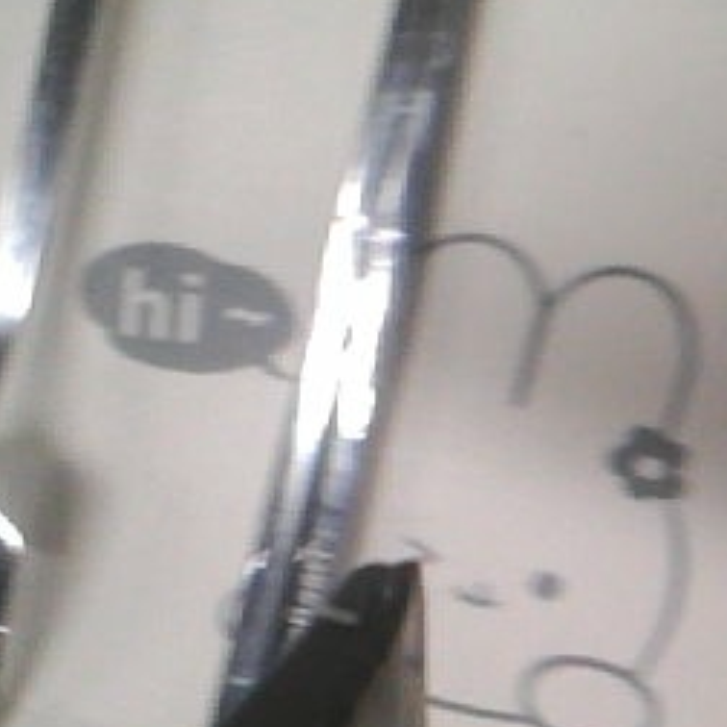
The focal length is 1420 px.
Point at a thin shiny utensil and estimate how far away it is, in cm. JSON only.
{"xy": [388, 194], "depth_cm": 20.3}
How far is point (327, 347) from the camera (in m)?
0.207
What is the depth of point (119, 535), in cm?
21.4
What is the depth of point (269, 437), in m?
0.210
